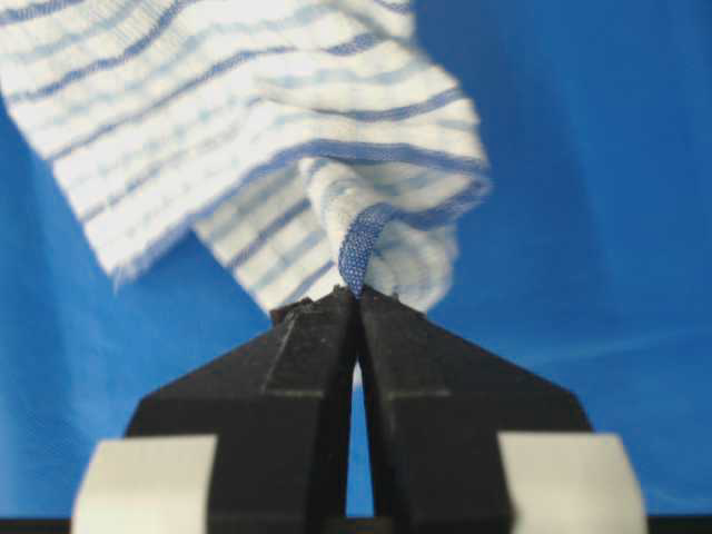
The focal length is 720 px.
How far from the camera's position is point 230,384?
9.3 cm

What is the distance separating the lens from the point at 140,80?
0.935ft

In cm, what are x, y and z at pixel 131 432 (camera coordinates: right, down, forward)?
(-2.5, 1.8, 8.2)

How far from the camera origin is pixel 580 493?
0.08m

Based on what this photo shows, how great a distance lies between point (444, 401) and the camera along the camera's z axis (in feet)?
0.29

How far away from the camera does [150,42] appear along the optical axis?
0.28m

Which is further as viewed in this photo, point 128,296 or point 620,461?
point 128,296

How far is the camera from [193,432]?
80 millimetres

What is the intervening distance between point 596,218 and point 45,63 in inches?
9.09

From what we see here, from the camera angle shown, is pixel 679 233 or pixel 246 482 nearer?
pixel 246 482

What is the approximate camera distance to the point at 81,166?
28.4 centimetres

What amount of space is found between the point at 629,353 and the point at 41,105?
25.7cm

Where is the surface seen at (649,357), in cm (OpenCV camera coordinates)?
(12.4, 3.3, 30.0)

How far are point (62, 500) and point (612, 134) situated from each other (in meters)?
0.28

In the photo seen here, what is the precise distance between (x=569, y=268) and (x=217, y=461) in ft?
0.81

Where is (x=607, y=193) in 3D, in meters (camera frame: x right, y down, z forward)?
(0.107, -0.035, 0.303)

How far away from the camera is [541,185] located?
0.30 meters

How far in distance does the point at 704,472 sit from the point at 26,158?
11.89 inches

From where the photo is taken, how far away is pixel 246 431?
0.08 meters

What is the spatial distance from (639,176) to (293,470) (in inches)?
10.63
